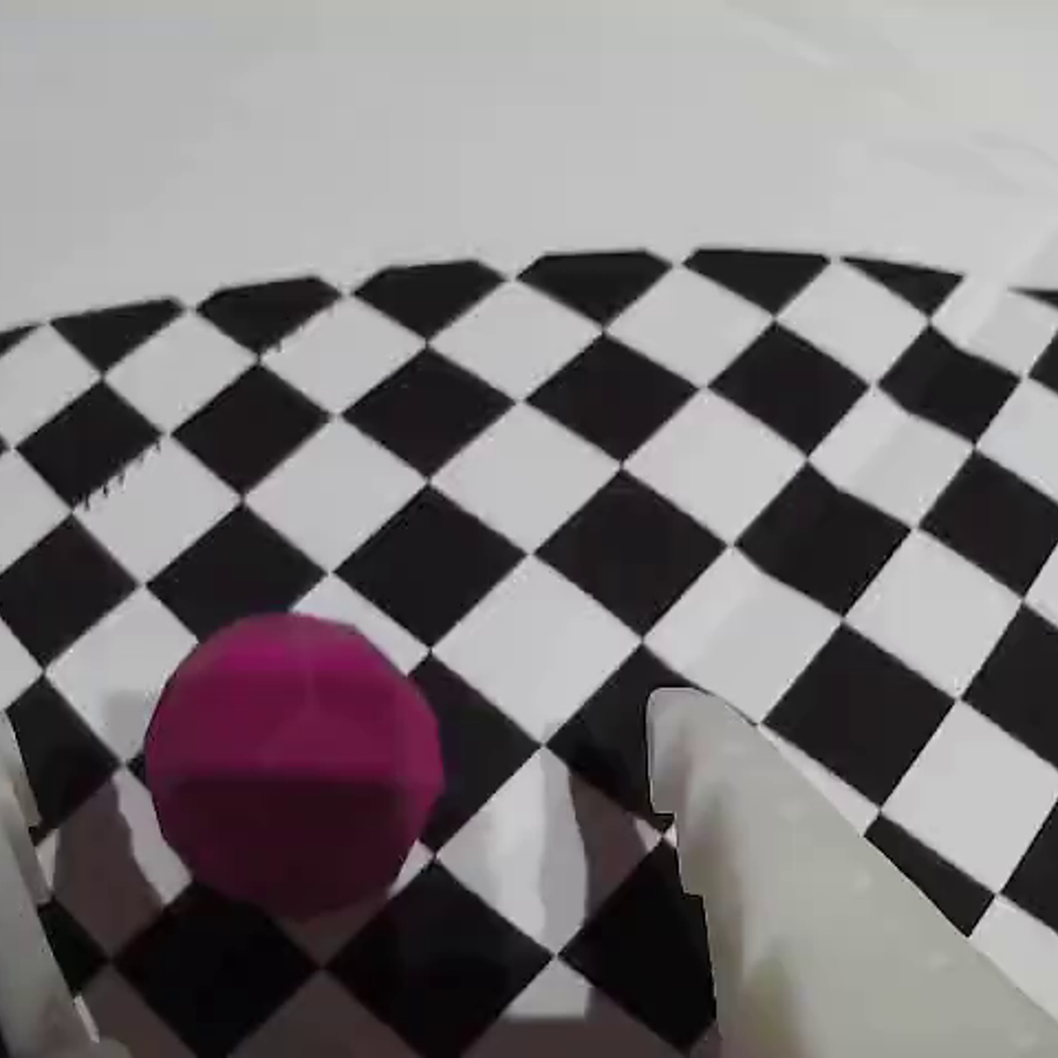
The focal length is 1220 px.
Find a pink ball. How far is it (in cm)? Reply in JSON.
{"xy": [292, 743], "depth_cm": 11.9}
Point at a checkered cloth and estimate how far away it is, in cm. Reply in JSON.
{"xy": [585, 483], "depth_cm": 17.7}
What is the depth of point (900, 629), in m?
0.162
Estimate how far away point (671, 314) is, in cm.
19.7
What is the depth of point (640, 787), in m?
0.149
